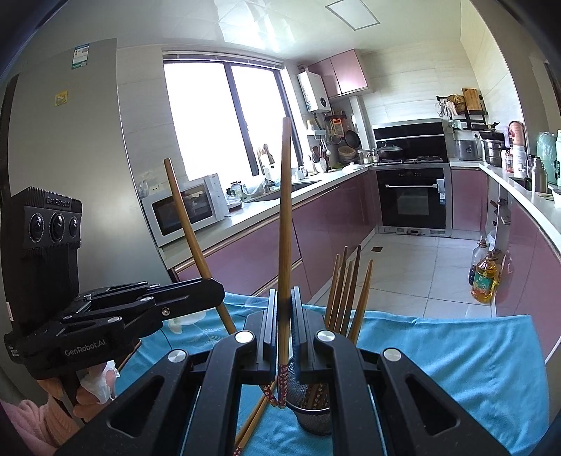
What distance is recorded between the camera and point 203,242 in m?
0.870

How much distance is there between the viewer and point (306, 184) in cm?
187.9

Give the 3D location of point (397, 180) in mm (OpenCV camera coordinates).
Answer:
(1212, -654, 1959)

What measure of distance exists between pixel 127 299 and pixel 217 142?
1.762 m

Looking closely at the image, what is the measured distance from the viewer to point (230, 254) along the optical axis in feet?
3.172

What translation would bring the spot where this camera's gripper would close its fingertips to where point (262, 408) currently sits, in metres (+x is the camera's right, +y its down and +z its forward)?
(-0.029, 0.208, 0.119)

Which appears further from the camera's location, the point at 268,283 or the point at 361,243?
the point at 361,243

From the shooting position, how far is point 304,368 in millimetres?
68

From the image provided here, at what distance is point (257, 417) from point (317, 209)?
1348 millimetres

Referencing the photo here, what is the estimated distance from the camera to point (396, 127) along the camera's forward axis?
2.027m

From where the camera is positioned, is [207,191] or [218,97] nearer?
[207,191]

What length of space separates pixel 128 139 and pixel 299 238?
4.188 ft

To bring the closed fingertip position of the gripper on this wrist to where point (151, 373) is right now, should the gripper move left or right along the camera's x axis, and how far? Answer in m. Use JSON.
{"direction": "left", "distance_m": 0.046}

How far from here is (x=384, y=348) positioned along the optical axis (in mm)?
294

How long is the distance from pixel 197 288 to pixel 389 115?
291.3 centimetres

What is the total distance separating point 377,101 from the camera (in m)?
2.100

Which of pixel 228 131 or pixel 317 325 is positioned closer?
pixel 317 325

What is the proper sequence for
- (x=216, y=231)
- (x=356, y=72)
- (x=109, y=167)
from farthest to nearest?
(x=356, y=72)
(x=216, y=231)
(x=109, y=167)

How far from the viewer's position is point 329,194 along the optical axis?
1.570m

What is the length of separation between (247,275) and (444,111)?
2.671m

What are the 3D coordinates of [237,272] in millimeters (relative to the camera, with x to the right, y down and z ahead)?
(-210, 139, 997)

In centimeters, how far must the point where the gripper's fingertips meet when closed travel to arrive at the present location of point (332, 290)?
11.9

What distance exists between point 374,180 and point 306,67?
168.0cm

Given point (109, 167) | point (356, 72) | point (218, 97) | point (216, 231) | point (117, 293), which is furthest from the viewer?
point (356, 72)

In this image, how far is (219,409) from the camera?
0.149 feet

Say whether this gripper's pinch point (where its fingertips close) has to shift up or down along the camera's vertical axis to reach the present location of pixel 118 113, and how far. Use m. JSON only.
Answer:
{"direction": "up", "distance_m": 0.472}

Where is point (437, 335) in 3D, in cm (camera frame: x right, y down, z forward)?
(26.2, 15.5, 26.8)
